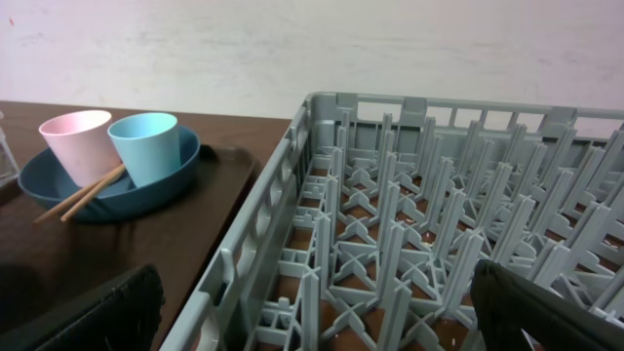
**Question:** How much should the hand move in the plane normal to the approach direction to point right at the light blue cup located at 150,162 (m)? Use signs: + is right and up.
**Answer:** [-0.188, -0.070]

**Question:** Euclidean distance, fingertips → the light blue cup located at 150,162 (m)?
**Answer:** 0.335

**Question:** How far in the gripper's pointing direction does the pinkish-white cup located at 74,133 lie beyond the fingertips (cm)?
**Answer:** 26.9

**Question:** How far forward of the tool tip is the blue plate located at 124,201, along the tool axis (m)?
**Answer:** 0.219

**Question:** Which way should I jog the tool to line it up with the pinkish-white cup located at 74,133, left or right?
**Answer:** left

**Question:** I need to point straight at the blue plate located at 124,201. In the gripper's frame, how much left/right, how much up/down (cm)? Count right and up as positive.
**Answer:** [-19.8, -9.4]

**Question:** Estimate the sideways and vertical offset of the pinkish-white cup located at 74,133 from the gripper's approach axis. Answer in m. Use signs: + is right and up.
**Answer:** [-0.268, -0.034]

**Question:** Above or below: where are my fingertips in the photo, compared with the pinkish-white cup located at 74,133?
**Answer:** below

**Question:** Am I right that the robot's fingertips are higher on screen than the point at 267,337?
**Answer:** yes

